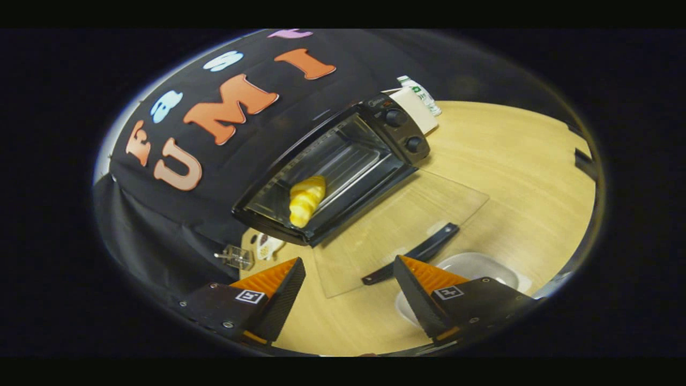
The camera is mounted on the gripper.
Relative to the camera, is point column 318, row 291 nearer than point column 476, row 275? no
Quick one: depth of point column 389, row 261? The distance between the lens and point column 389, row 261 is 25.4 centimetres.
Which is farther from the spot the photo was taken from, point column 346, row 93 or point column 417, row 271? From the camera's viewpoint, the farther of point column 346, row 93 and point column 417, row 271 is point column 346, row 93.
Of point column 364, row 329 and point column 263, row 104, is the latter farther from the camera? yes
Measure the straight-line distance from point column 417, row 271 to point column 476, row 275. Between point column 417, row 271 and point column 476, row 275, the distance is 13.8 centimetres.
